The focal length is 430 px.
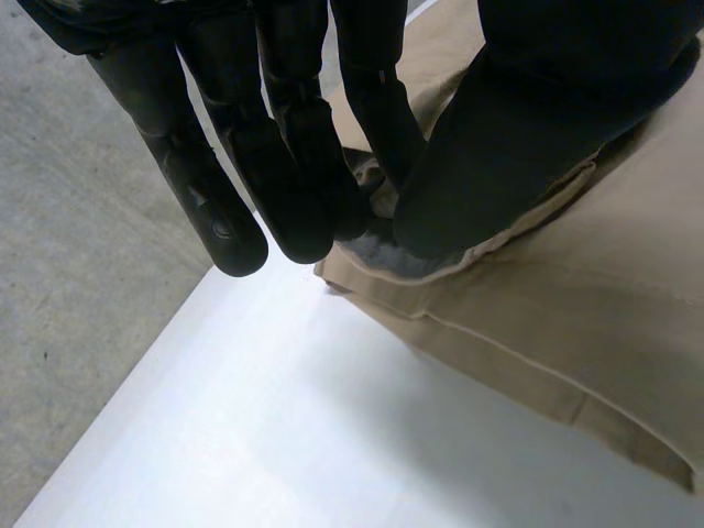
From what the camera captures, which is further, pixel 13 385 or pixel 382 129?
pixel 13 385

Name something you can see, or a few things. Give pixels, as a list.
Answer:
- shorts (573, 319)

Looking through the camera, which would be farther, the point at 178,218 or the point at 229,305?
the point at 178,218

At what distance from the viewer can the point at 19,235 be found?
1.759ft

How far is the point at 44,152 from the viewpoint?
54.9 cm

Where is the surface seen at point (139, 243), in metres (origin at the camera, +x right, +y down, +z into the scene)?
(-0.304, -0.034, 0.611)

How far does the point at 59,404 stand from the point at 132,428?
20.0 centimetres

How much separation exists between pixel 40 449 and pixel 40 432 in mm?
21

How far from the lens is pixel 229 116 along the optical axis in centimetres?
12.7

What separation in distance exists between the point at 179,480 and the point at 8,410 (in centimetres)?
38.7

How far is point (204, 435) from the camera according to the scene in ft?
1.050

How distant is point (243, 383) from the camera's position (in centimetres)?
33.2

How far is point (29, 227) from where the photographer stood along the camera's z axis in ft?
1.777

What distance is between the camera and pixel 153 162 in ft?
2.032

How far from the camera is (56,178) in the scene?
556mm

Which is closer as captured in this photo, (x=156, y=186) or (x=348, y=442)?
(x=348, y=442)

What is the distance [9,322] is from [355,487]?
1.797ft

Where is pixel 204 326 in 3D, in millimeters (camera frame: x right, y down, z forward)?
(-172, 68, 498)
